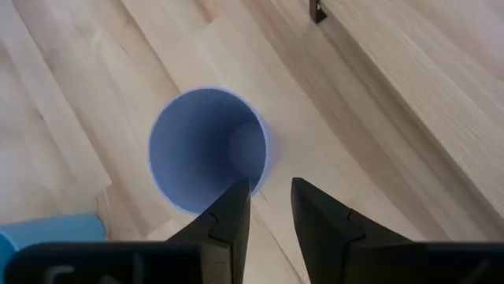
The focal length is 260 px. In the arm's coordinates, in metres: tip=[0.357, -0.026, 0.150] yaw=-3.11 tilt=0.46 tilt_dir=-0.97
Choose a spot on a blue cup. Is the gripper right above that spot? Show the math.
Blue cup: pixel (209, 149)
Going straight down, the gripper lands at: (300, 166)
Offset right in the picture ≈ -0.079 m
Offset up in the picture ≈ 0.016 m
Picture right, in the arm's axes = (cos(yaw), sin(yaw)) = (cos(-3.11), sin(-3.11)) = (-1.000, -0.032)
Picture up, in the arm's axes = (-sin(yaw), cos(yaw)) = (0.032, -1.000)
Move = offset right × picture right + offset up × picture up = -0.079 × (-1.000, -0.032) + 0.016 × (0.032, -1.000) = (0.080, -0.013) m
New position = tip + move = (0.357, -0.026) + (0.080, -0.013) = (0.437, -0.039) m
Length of the move = √(0.080² + (-0.013)²) = 0.081 m
Lined up (within 0.02 m)? 0.081 ≥ 0.02, so no
